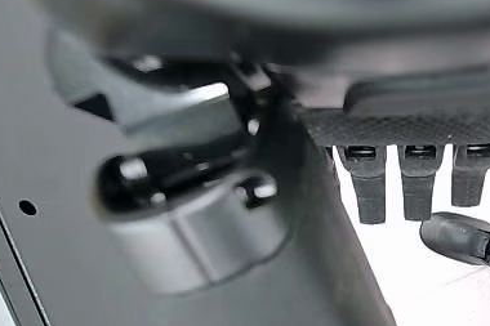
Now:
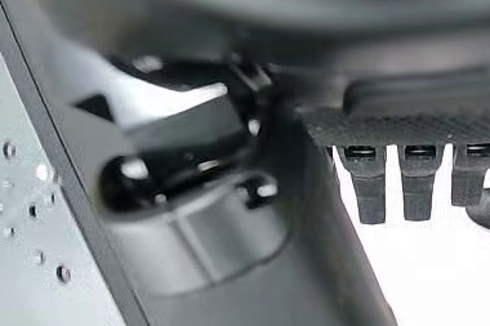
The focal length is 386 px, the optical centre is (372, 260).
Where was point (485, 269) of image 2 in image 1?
[436, 296]
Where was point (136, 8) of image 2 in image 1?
on the gripper
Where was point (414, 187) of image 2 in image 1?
on the gripper
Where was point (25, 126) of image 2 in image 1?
out of view
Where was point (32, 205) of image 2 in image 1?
out of view
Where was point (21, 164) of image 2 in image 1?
out of view
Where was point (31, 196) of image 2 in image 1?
out of view
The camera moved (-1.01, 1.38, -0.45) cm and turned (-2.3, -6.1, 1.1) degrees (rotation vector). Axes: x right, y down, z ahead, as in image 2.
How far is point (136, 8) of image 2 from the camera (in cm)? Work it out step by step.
Same point in image 1: it moves with the camera, so can't triangulate
Depth by eye ≈ 4.6 cm
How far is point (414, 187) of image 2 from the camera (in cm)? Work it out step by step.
Same point in image 1: it moves with the camera, so can't triangulate
Depth by eye ≈ 16.2 cm
